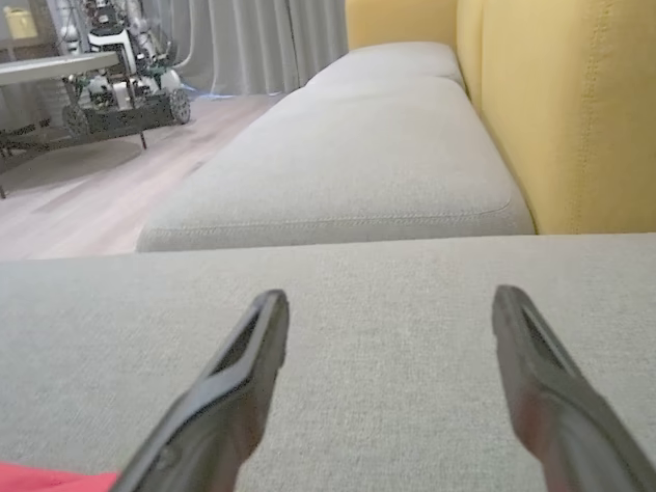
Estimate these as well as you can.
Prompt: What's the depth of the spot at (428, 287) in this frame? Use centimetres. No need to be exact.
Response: It's about 39 cm away.

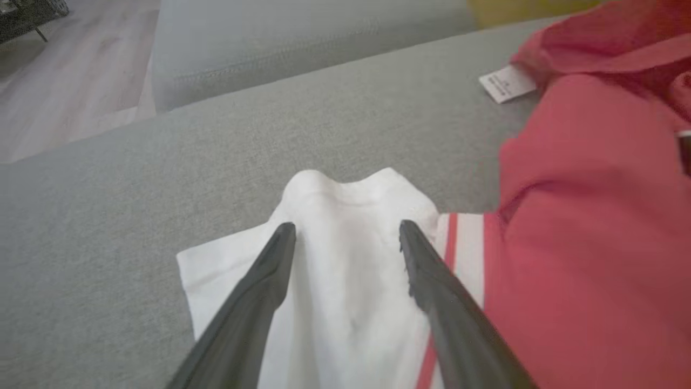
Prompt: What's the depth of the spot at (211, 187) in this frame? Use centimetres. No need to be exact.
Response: It's about 16 cm away.

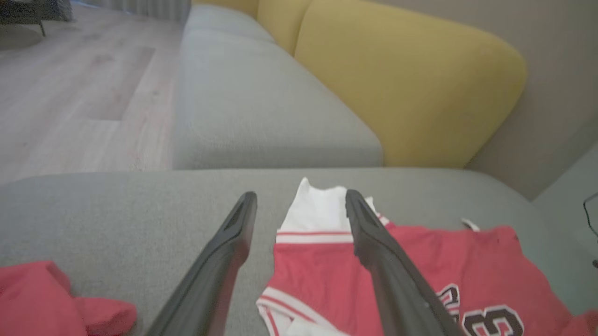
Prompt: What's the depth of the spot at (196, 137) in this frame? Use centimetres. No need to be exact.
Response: It's about 47 cm away.

